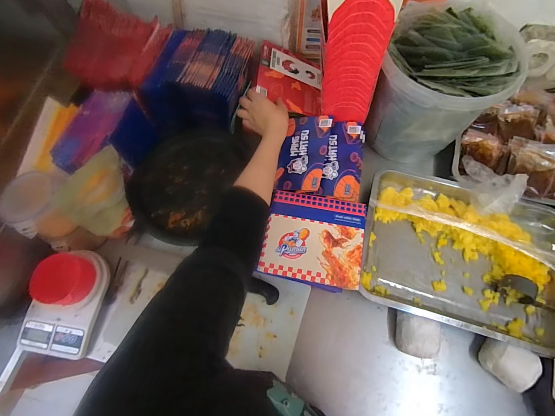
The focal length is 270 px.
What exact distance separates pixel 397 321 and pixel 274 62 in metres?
0.614

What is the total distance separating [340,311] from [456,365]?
0.229m

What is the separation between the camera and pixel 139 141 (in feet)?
2.021

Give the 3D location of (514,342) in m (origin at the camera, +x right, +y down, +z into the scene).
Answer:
(0.410, 0.234, 0.477)

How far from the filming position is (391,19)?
38.0 centimetres

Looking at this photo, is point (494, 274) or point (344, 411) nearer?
point (344, 411)

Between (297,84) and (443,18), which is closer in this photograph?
(443,18)

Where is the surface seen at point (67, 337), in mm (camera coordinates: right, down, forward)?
(-415, 256, 544)

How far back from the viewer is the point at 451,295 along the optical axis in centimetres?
55.6

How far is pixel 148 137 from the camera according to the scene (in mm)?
639

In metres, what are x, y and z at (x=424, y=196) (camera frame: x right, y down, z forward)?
(0.328, -0.025, 0.615)

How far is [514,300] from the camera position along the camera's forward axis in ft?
1.772

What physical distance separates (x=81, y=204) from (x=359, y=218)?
50.0 cm

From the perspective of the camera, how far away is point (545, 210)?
57.6 centimetres

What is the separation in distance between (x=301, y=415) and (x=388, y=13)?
505mm

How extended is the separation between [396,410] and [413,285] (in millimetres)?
223

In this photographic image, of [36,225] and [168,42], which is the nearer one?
[36,225]

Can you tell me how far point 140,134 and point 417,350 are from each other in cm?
70.2

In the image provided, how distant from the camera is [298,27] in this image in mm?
664

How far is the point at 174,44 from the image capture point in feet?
1.977

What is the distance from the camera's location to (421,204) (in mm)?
595
